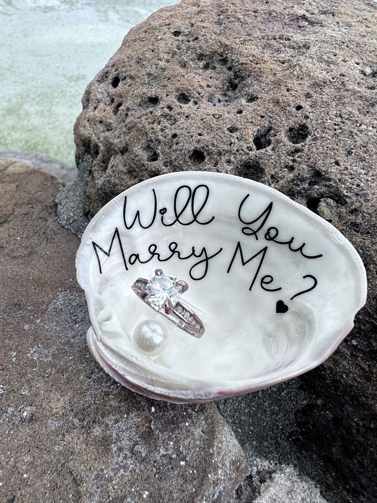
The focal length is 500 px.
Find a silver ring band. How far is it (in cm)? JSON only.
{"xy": [176, 312], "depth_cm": 13.3}
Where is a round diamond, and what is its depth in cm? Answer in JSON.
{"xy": [163, 290], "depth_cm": 13.4}
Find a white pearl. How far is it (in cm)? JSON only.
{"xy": [150, 337], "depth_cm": 12.8}
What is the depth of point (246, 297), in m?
0.14
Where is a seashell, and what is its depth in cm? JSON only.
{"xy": [229, 280], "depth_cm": 14.1}
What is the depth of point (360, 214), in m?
0.13
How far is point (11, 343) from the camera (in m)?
0.14
